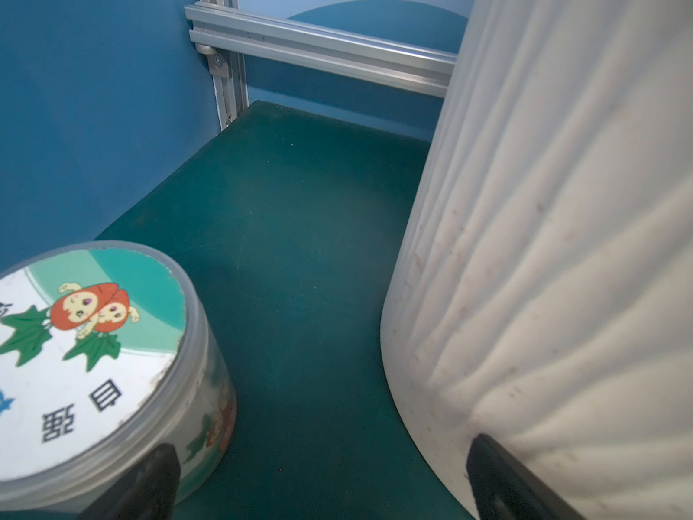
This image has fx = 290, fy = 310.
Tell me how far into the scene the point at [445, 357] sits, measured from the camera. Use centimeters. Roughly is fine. Roughly 11 centimeters
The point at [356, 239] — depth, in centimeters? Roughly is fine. Roughly 25 centimeters
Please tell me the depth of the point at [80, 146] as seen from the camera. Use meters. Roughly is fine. Roughly 0.22 meters
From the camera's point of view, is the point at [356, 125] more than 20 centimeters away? Yep
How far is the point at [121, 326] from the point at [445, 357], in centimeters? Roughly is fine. Roughly 12 centimeters
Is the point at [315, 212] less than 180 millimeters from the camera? Nope
